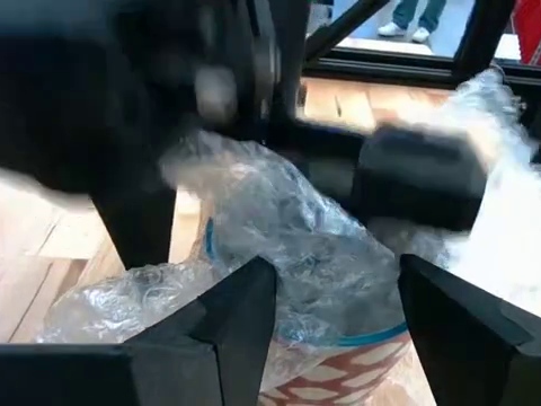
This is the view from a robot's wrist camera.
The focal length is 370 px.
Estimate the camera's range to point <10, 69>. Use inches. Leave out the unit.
2.6

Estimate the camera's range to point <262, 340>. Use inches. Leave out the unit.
3.5

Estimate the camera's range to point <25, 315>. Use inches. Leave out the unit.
8.2

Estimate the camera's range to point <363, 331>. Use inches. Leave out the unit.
3.9

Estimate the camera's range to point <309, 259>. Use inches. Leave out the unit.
4.0

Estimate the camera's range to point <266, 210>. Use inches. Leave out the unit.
4.2

